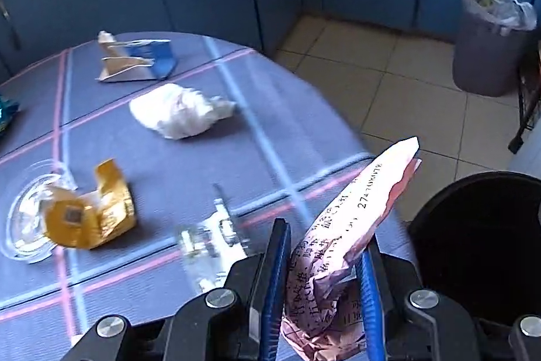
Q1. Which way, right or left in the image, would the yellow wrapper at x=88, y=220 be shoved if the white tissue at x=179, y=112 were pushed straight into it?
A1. left

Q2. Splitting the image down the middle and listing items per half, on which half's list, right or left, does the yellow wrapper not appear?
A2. right

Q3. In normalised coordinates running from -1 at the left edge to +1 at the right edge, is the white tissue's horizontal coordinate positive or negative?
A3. negative

